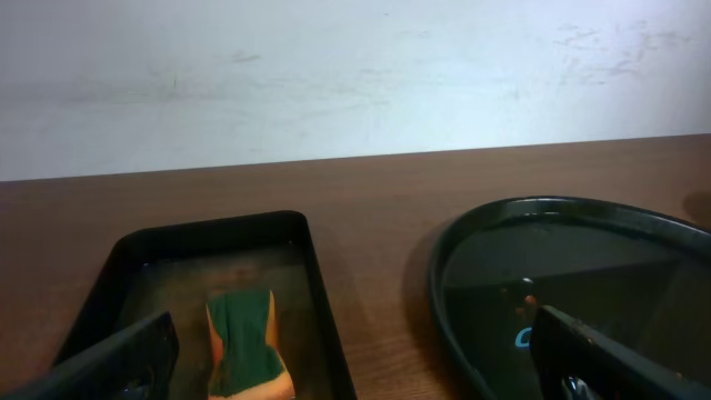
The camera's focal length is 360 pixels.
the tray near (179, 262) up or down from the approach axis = down
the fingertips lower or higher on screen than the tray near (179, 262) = lower
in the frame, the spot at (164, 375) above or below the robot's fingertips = below
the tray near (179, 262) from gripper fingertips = 34.2cm
